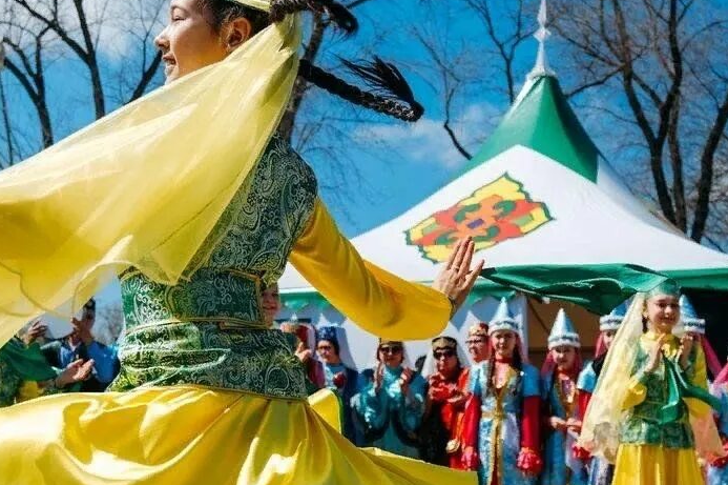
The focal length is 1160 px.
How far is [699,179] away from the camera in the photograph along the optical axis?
76.9ft

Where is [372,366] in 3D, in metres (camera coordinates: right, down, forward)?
(0.10, 1.42, 13.38)

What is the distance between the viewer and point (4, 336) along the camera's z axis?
7.54ft

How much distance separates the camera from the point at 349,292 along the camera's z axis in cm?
303

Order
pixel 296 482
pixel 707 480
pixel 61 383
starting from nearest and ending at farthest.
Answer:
pixel 296 482 < pixel 61 383 < pixel 707 480

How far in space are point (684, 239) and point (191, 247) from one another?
1164 centimetres

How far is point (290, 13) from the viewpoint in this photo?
2623 mm

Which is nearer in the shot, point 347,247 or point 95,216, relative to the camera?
point 95,216

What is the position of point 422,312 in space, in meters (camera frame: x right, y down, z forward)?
(0.16, 0.19, 3.14)

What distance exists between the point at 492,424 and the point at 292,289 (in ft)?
13.0

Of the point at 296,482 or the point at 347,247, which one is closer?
the point at 296,482

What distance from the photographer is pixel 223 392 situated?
235 centimetres

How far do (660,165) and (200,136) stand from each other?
2244cm

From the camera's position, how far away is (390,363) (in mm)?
10766

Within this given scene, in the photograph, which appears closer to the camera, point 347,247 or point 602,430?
point 347,247

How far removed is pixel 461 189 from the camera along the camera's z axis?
586 inches

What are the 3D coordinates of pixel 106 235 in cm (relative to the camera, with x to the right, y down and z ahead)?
(-49, -1, 222)

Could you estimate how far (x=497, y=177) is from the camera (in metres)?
14.8

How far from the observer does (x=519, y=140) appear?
15.6 m

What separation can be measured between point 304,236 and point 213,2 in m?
0.62

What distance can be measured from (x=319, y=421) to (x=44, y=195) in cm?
76

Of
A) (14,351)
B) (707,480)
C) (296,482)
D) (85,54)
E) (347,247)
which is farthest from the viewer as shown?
(85,54)

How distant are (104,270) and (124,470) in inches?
15.0
